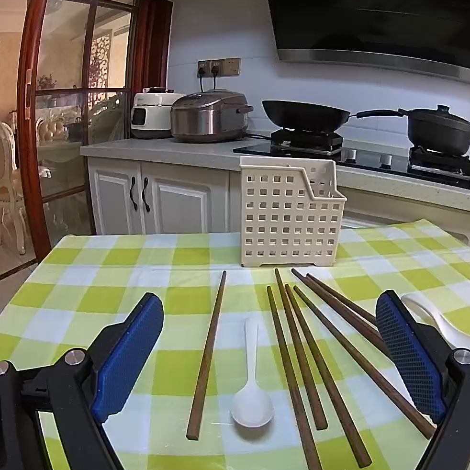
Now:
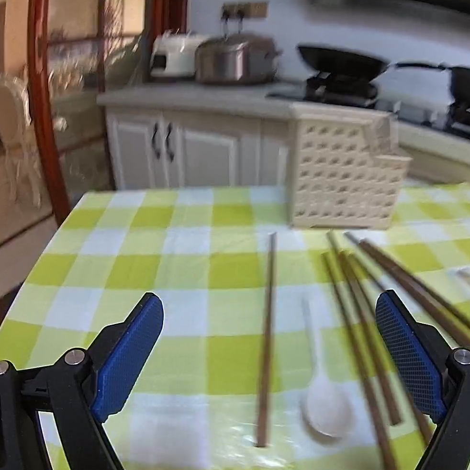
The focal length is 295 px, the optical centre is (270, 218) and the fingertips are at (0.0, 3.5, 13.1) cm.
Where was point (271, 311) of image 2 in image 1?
[214, 331]
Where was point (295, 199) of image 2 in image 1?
[243, 241]
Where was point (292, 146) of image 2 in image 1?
[241, 194]
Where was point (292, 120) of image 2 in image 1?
[240, 169]
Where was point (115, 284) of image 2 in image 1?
[85, 308]
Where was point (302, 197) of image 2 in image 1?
[249, 238]
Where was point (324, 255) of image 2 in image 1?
[269, 288]
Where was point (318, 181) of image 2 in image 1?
[262, 223]
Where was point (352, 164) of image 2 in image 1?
[292, 207]
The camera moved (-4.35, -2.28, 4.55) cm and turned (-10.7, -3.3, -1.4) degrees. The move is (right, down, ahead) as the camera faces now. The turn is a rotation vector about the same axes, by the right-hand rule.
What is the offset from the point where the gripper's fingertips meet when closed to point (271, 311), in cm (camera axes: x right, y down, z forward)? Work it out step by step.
Same point in image 1: (214, 331)
Lens distortion: too large to triangulate
Depth by eye ≈ 25.9 cm
Right of the camera ≈ 0.1 cm
Down from the camera ≈ 8.4 cm
From the fingertips = (right, down, depth) - fingertips = (0.1, 8.4, 25.9) - (0.0, 3.5, 13.1) = (0.1, 4.9, 12.8) cm
If I closed now, would that point be between the fingertips? no
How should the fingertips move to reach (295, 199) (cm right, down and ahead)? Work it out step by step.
Same point in image 1: (243, 241)
Lens distortion: small
With the camera's turn undone = (243, 241) rotated by (10.7, 3.3, 1.4) degrees = (260, 185)
Shift in x = 260 - 295 = -35 px
Pixels from centre = 260 - 270 = -10 px
Depth = (focal length · move right - pixels from centre · move ahead) / shift = (295 · (-4.35) - (-10) · 4.55) / (-35) = (-1283.25 - (-45.5)) / (-35) = -1237.75 / (-35) = 35.4 cm
Right of the camera = (x - centre x) · depth / focal length = (295 - 270) · 35.4 / 295 = 3.0 cm
Down from the camera = (y - centre y) · depth / focal length = (199 - 218) · 35.4 / 295 = -2.3 cm
From the fingertips = (right, down, depth) - fingertips = (3.0, -2.3, 35.4) - (0.0, 3.5, 13.1) = (3.0, -5.8, 22.3) cm
If I closed now, would that point be between the fingertips? no
